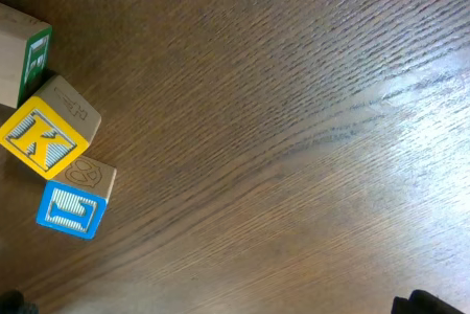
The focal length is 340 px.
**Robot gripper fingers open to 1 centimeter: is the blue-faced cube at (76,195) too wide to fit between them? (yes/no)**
yes

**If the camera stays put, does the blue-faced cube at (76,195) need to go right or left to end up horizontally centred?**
right

